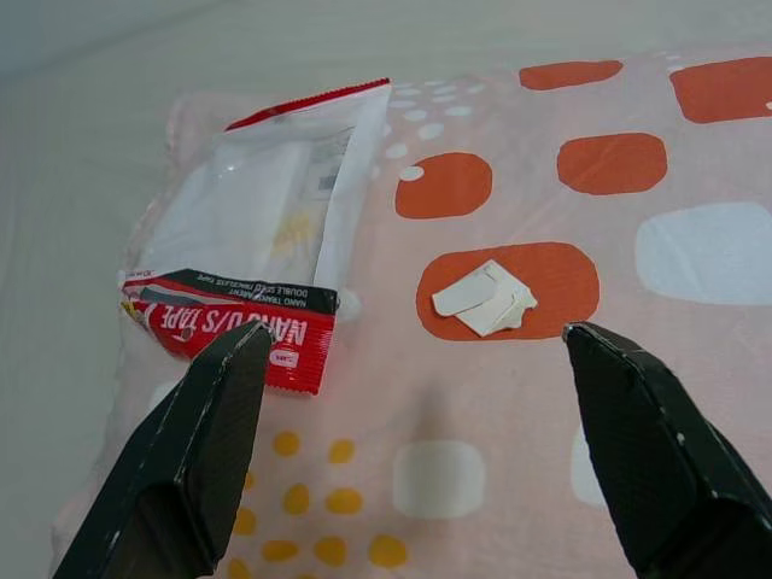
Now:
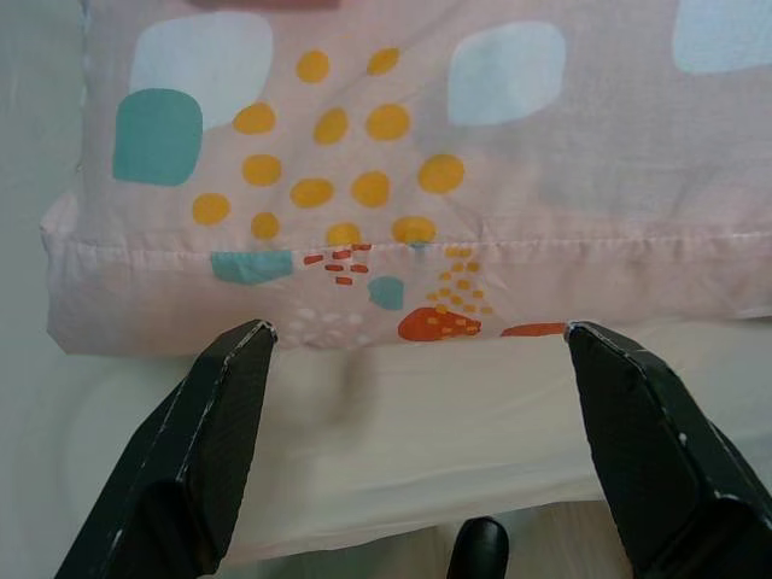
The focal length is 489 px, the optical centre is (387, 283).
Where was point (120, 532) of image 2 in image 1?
on the gripper
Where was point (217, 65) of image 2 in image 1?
hidden
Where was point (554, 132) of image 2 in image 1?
[478, 538]
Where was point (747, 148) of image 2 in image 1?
out of view
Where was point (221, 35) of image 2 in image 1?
hidden
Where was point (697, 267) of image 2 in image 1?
out of view
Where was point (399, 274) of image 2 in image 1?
out of view
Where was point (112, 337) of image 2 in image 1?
out of view
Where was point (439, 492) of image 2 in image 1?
out of view
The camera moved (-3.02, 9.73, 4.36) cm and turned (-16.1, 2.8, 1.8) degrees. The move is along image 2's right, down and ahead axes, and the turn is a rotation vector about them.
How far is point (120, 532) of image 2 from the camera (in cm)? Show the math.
In image 1: it moves with the camera, so can't triangulate
Depth ≈ 6.0 cm
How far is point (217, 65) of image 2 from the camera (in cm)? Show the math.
In image 1: hidden, so can't triangulate
Depth ≈ 20.0 cm
